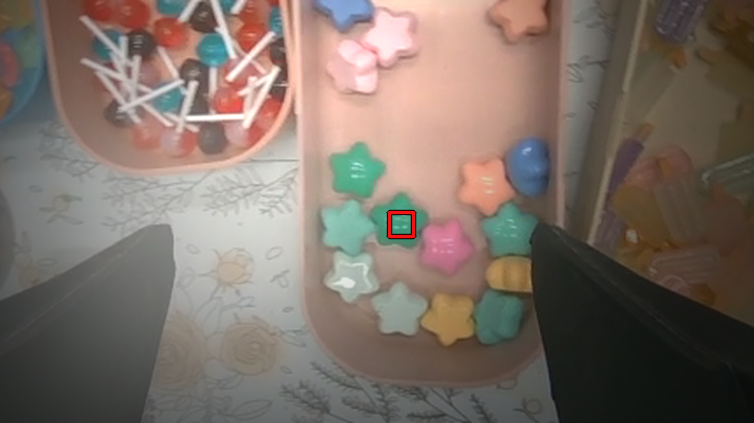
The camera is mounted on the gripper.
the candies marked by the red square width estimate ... 2.2cm
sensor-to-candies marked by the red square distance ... 29.2cm
